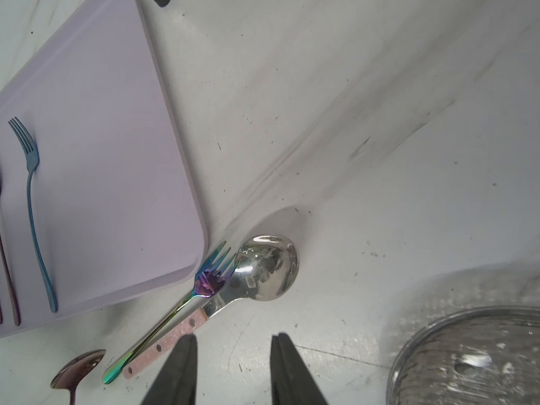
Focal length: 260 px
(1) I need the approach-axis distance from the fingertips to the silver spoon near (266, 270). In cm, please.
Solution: 7.3 centimeters in the pointing direction.
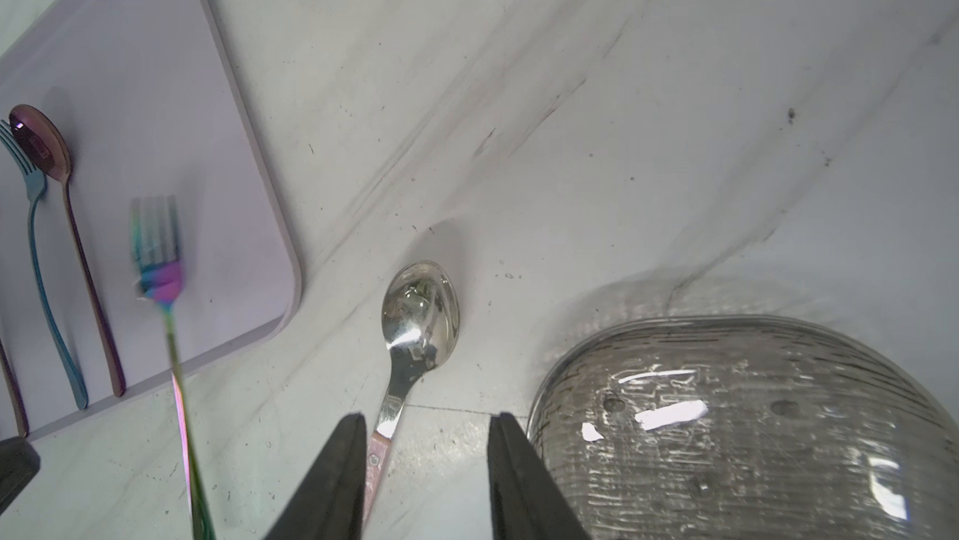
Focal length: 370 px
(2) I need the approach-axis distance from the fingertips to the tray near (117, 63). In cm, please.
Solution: 21.8 centimeters in the pointing direction.
